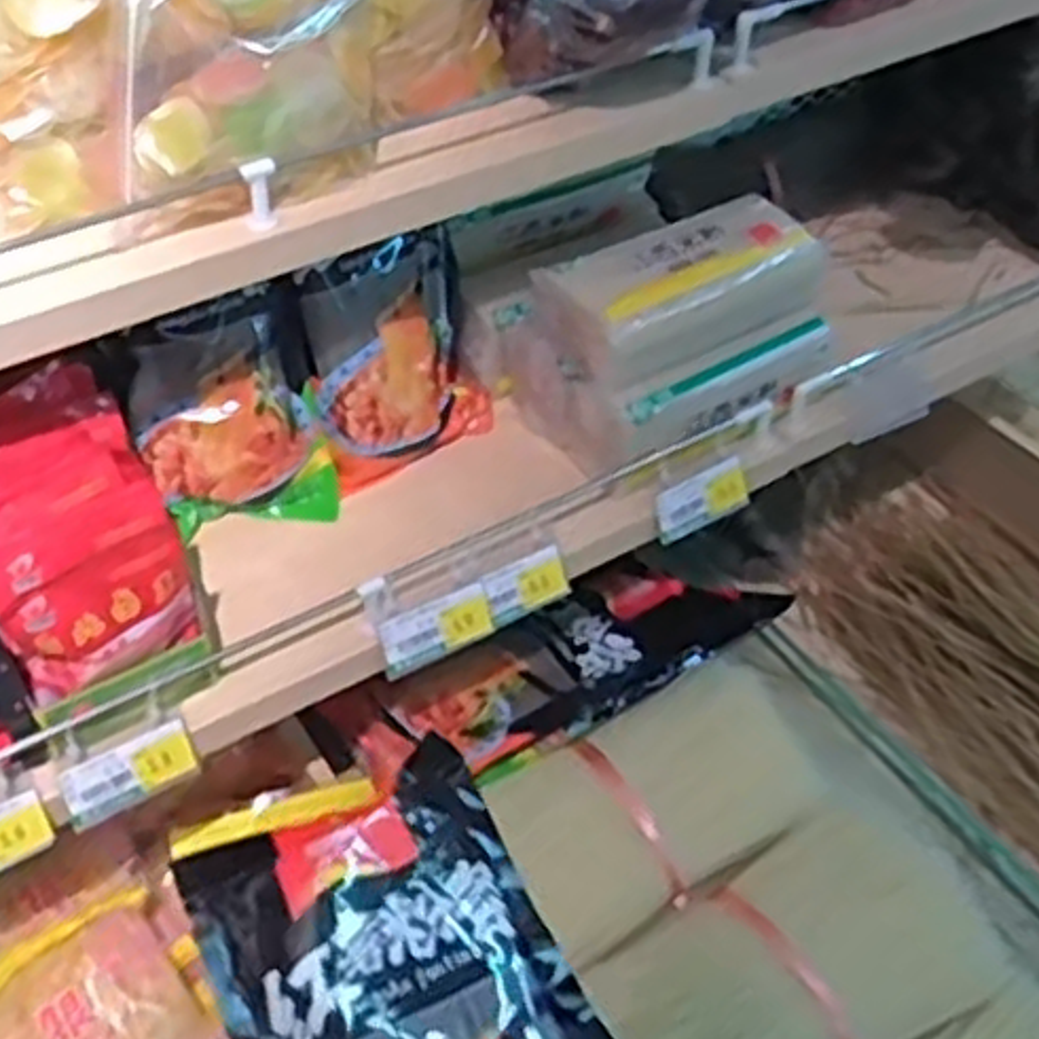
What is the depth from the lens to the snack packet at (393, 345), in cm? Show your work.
Opposite edges: (343, 256), (412, 464)
True size across the view ≈ 16.3 cm
Size in the image = √((412 − 343)² + (464 − 256)²) = 219 px
Focal length ≈ 1220 px
Distance from the camera = focal length × true size ÷ size in the image = 1220 × 16.3 ÷ 219 = 90.8 cm
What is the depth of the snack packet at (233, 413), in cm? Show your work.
Opposite edges: (239, 293), (304, 521)
True size across the view ≈ 16.9 cm
Size in the image = √((304 − 239)² + (521 − 293)²) = 237 px
Distance from the camera = focal length × true size ÷ size in the image = 1220 × 16.9 ÷ 237 = 87.0 cm
